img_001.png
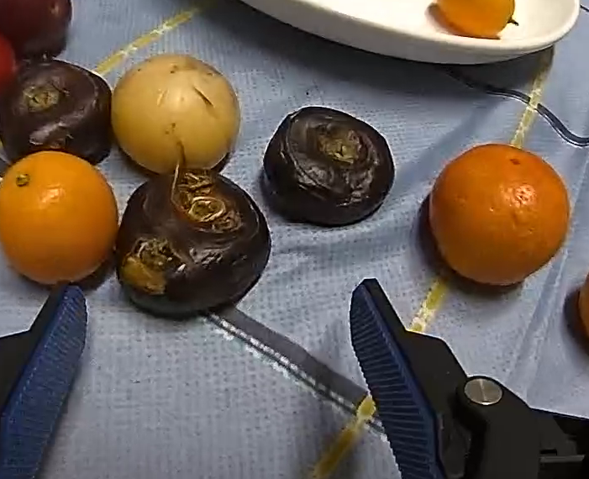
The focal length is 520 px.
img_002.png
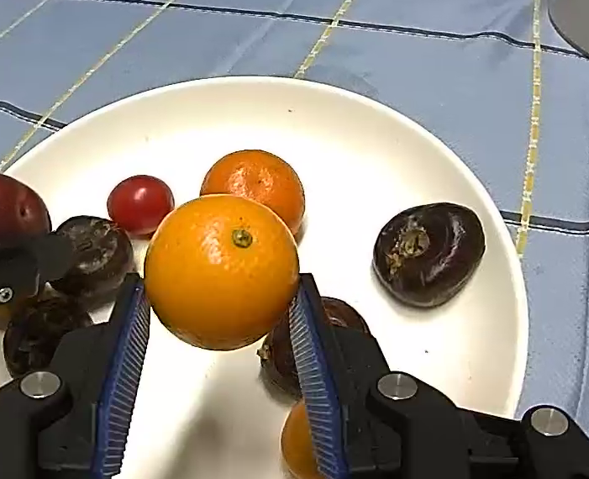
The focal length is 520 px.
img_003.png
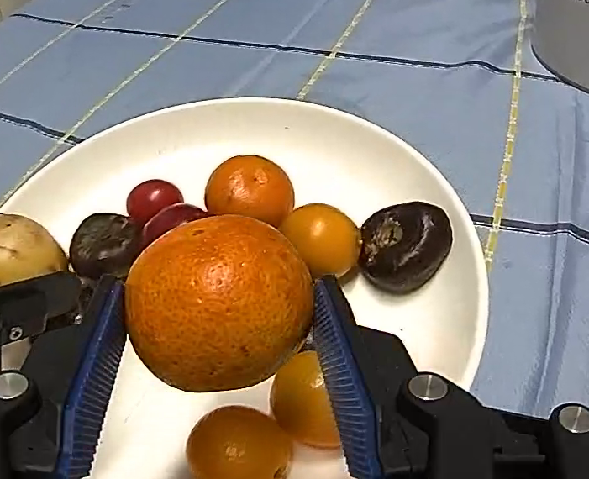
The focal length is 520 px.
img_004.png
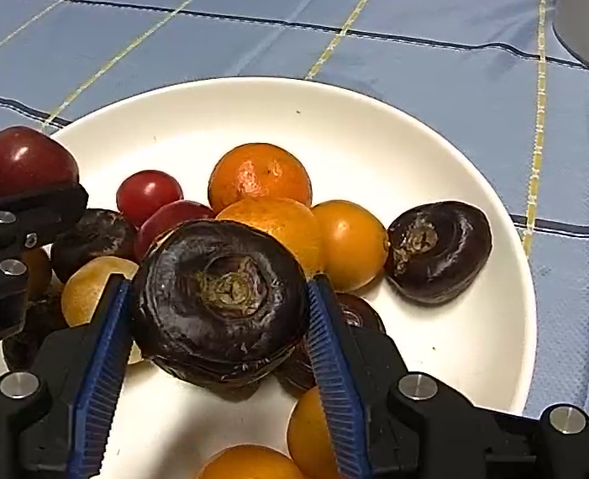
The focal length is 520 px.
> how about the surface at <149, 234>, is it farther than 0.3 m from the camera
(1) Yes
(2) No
2
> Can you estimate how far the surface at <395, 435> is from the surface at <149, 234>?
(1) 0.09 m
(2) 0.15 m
2
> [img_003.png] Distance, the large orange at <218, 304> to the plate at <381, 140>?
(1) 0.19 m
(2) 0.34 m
1
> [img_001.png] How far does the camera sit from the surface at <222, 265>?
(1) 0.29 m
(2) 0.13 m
2
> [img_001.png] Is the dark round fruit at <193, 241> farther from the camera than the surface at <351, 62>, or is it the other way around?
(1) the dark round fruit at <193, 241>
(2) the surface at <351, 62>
2
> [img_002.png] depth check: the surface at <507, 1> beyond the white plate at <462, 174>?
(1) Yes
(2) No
1
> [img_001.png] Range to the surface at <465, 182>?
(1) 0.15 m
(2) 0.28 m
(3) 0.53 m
1
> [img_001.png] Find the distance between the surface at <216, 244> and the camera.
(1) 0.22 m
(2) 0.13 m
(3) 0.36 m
2
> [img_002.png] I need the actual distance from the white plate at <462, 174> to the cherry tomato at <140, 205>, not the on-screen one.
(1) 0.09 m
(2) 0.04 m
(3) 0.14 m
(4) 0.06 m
3
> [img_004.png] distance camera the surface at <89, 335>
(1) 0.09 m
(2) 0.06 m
1
